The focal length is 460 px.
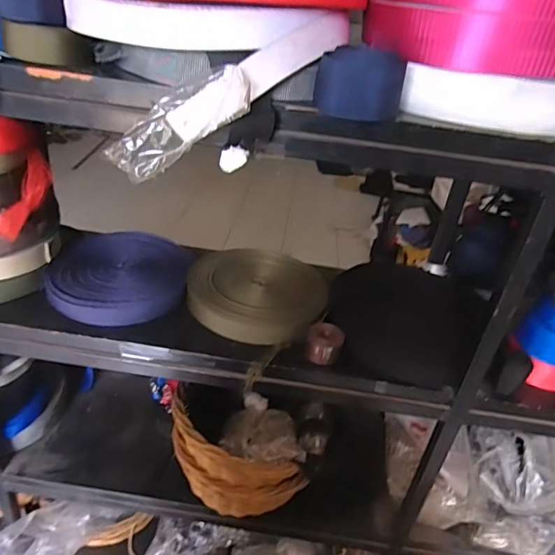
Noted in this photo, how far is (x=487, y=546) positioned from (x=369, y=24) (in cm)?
66.2

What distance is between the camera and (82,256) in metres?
0.58

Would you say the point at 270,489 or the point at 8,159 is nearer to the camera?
the point at 8,159

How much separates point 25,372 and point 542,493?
72.5 cm

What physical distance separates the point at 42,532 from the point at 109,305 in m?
0.39

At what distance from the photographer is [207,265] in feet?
1.96

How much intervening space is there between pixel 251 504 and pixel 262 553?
0.22 m

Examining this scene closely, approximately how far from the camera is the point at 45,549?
2.189 feet

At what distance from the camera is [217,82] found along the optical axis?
0.33 metres

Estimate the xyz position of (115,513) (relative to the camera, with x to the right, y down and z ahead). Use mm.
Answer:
(-262, 382, 752)

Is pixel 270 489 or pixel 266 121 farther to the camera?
pixel 270 489

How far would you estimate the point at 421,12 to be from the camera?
0.37m

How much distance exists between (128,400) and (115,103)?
0.54 meters

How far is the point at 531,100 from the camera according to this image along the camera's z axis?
344 millimetres

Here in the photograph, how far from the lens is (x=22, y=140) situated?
1.624ft

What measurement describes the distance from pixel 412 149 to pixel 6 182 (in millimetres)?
408

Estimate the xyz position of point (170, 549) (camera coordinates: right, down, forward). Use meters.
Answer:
(-0.175, 0.442, 0.755)

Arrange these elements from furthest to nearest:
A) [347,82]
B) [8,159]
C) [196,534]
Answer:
[196,534], [8,159], [347,82]

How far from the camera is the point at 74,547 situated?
0.70 meters

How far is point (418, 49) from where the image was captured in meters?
0.38

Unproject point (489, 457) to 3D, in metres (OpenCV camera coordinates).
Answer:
(0.279, 0.237, 0.611)

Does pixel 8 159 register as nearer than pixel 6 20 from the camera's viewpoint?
No

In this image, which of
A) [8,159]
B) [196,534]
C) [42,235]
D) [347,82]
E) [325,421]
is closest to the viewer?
[347,82]
